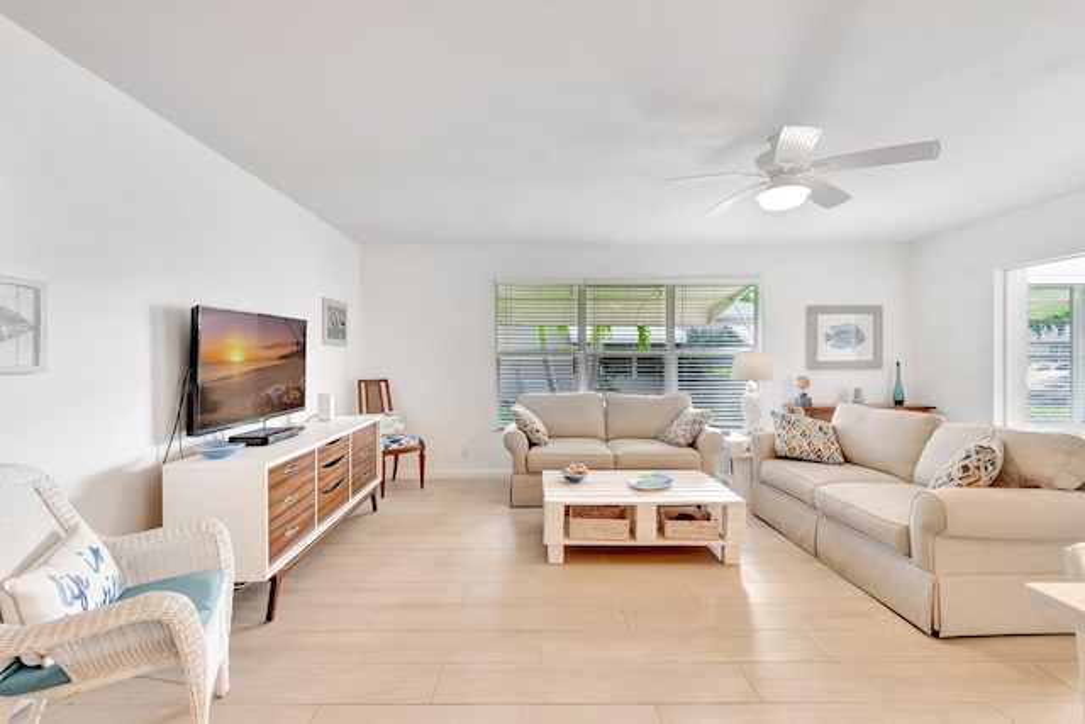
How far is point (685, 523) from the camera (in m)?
3.146
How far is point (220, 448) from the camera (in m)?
2.504
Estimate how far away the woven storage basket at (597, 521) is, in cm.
318.6
